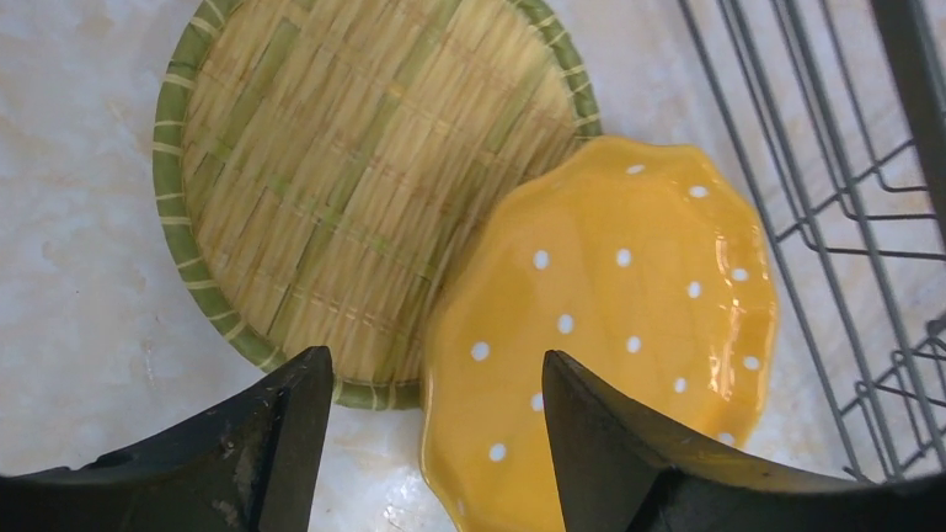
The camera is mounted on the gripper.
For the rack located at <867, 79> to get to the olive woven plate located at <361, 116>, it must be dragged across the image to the left.
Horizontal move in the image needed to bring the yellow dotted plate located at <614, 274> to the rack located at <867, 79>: right.
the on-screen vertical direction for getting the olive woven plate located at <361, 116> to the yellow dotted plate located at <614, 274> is down
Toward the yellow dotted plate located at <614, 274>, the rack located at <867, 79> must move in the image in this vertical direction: down.
